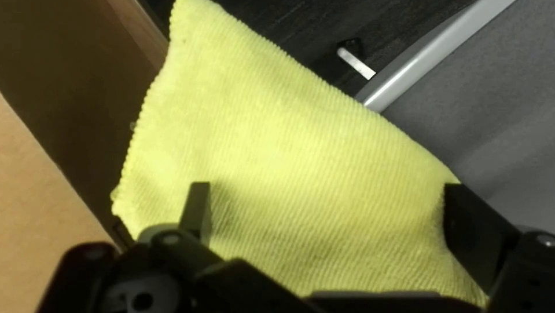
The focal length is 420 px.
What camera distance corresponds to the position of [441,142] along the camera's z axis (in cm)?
16.6

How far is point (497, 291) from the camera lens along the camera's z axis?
9.4 centimetres

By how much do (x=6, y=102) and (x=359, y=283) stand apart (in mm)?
256

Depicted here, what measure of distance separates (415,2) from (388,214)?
3.783ft

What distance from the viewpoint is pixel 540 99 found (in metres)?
0.163

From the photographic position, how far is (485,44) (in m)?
0.150

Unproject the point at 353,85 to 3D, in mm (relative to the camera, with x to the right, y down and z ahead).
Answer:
(218, -207, 1243)

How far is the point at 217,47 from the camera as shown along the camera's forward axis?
154 millimetres

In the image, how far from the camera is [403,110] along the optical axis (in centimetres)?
16.1

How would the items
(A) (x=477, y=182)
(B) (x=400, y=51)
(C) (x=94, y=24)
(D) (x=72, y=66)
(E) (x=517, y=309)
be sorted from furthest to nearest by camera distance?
(B) (x=400, y=51)
(C) (x=94, y=24)
(D) (x=72, y=66)
(A) (x=477, y=182)
(E) (x=517, y=309)

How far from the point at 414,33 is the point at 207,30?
3.758 feet

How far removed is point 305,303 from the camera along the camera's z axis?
87mm

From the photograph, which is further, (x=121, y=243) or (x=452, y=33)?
(x=121, y=243)

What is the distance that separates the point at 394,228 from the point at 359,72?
1013mm

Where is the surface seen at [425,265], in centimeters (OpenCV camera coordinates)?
(5.0, 3.7, 15.1)

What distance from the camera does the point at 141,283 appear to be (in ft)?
0.358

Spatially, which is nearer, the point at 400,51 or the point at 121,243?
the point at 121,243

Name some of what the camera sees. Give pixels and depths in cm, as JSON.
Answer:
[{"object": "yellow towel", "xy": [290, 142], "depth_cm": 15.3}]
